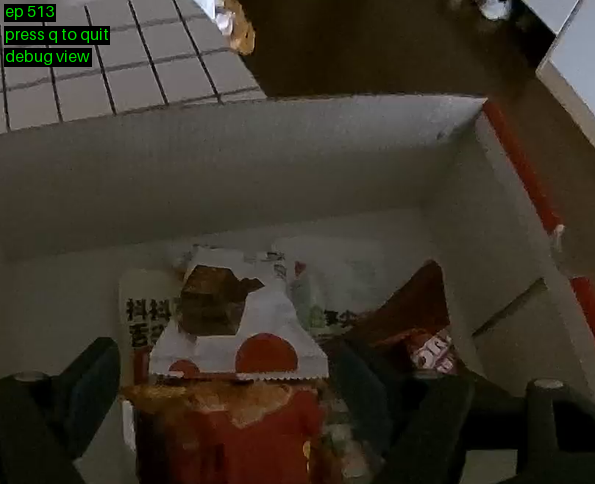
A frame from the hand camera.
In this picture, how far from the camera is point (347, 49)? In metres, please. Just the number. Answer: 1.684
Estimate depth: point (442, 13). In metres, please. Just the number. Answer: 1.940
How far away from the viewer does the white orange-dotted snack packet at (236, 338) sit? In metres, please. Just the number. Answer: 0.244
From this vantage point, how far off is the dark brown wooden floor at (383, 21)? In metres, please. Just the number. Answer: 1.816
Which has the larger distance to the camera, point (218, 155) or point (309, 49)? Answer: point (309, 49)
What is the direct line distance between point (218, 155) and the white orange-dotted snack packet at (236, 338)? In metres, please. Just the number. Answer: 0.094
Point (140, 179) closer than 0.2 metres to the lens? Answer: No
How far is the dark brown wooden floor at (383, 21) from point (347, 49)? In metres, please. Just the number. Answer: 0.253
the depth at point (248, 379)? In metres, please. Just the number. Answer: 0.239
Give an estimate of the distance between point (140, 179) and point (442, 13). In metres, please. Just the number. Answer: 1.975
